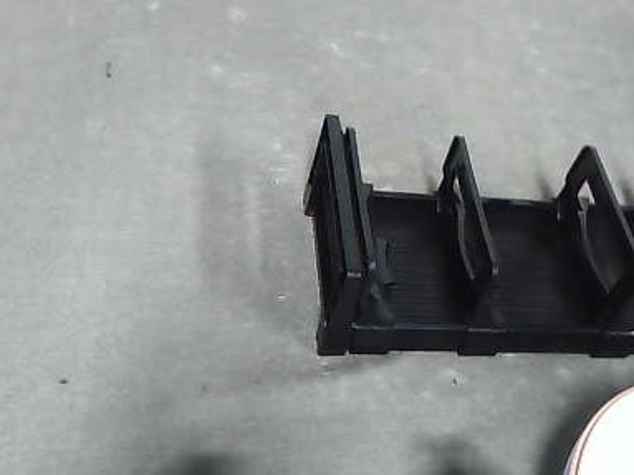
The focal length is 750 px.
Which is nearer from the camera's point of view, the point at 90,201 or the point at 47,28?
the point at 90,201

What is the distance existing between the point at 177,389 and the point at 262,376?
0.153ft

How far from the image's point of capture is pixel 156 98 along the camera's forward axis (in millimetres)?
539

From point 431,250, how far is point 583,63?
279 mm

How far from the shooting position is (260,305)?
444 mm

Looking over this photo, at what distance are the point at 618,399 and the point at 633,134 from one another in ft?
0.884

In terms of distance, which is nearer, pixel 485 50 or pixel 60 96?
pixel 60 96

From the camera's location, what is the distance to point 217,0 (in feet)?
2.039

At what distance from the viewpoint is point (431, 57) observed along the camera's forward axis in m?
0.625

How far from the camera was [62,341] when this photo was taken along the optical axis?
1.337 feet

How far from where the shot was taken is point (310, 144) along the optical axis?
1.759ft

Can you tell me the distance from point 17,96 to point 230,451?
0.950 ft

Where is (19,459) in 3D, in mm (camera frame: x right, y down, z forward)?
(-145, 108, 364)

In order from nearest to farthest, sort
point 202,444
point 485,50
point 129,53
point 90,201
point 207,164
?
point 202,444 < point 90,201 < point 207,164 < point 129,53 < point 485,50

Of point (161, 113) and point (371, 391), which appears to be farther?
point (161, 113)

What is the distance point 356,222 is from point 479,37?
1.061ft

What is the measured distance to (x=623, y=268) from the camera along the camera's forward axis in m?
0.422

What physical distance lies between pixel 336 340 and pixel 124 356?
11.6 cm

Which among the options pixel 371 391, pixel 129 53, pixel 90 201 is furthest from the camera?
pixel 129 53

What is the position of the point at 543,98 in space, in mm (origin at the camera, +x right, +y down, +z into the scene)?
(184, -112, 615)

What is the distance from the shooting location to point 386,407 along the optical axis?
0.415 metres

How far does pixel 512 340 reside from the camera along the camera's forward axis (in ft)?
1.451

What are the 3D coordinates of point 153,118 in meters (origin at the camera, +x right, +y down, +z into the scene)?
(-0.113, -0.082, 0.526)
